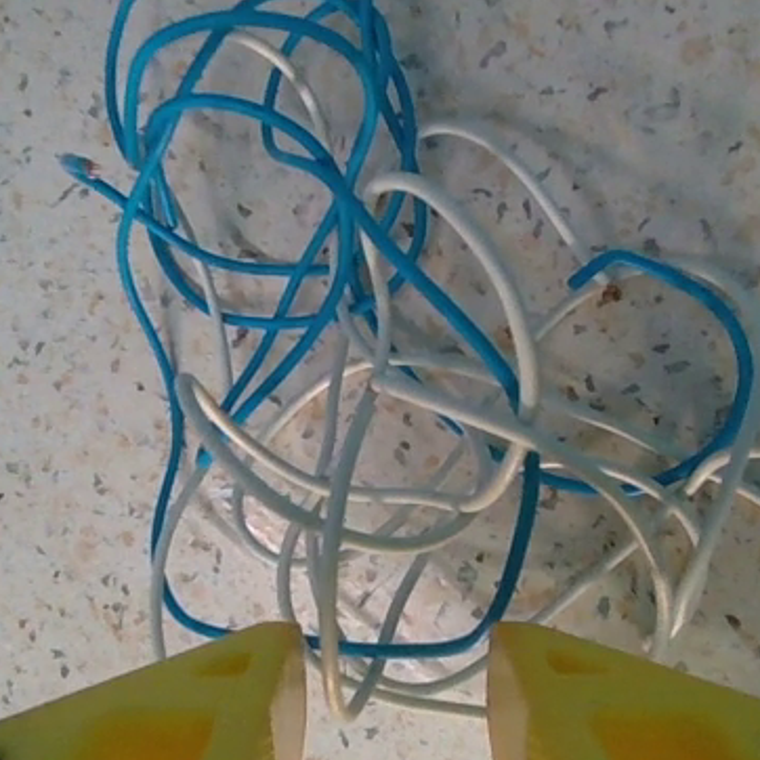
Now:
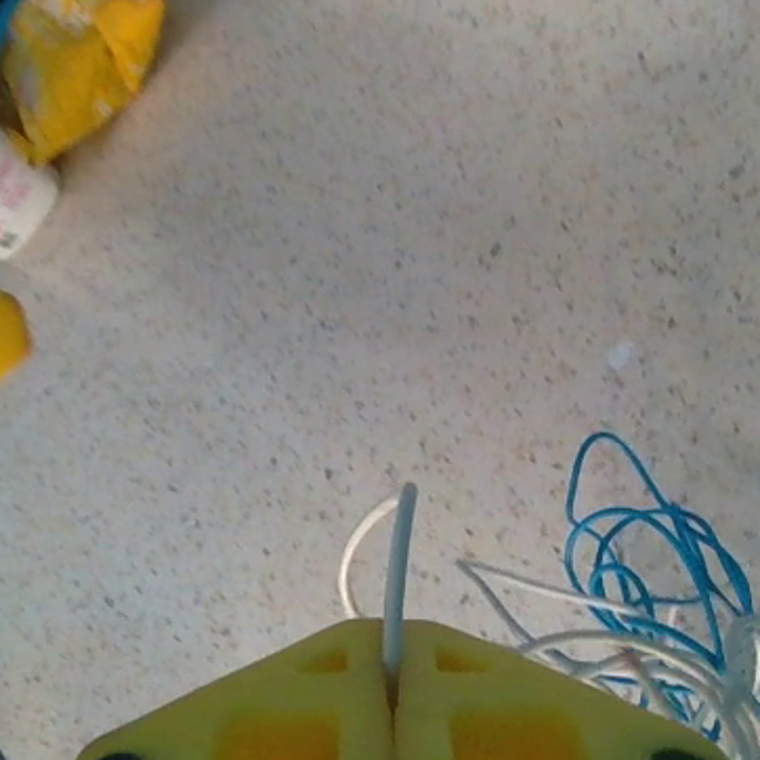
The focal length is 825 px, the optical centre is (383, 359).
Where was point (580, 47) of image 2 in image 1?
out of view
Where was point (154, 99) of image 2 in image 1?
out of view
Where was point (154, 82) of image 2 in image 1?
out of view
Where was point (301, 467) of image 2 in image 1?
out of view
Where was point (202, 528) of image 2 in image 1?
out of view
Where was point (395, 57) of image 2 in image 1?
out of view
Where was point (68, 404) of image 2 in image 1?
out of view
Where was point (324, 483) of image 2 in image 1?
out of view
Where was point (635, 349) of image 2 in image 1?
out of view
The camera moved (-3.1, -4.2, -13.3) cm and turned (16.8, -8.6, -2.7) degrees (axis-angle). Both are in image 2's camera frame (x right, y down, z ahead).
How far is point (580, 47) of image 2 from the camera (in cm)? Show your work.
Same point in image 1: out of view, so can't triangulate
Estimated depth ≈ 30.9 cm
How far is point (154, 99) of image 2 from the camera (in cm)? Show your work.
Same point in image 1: out of view, so can't triangulate
Estimated depth ≈ 44.0 cm
